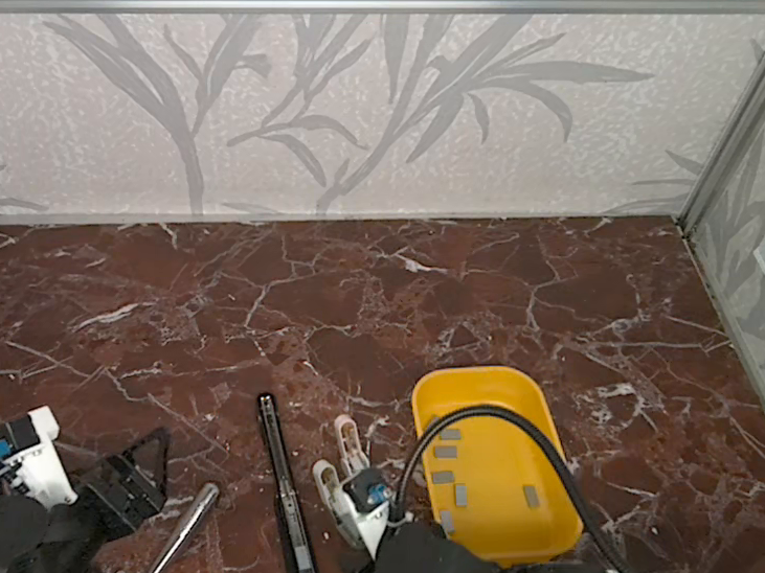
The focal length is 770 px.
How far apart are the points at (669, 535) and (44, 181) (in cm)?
100.4
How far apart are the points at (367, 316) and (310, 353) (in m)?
0.11
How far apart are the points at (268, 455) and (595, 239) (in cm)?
64.4
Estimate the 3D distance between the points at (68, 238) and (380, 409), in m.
0.57
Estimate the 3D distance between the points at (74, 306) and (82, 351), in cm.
8.4
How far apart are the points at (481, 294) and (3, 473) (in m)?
0.73
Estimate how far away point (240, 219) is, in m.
1.26
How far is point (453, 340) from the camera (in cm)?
109.3
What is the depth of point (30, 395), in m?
1.04
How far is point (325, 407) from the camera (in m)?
1.02
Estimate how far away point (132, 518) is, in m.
0.69
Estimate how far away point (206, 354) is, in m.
1.08
